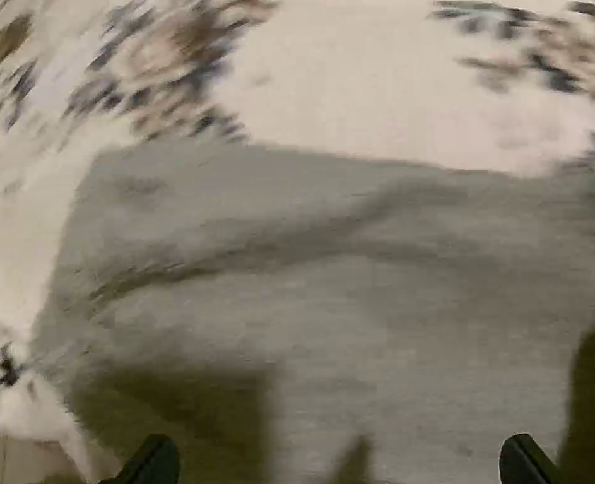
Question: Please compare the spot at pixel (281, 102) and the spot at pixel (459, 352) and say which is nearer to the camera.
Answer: the spot at pixel (459, 352)

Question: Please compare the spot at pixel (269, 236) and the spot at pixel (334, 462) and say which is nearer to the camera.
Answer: the spot at pixel (334, 462)

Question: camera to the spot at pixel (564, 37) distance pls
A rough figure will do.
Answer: around 236 mm

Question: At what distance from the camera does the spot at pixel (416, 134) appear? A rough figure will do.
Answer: around 222 mm

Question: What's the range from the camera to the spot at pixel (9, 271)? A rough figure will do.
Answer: around 249 mm

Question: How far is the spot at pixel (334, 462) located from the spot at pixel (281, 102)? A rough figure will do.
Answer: around 215 mm

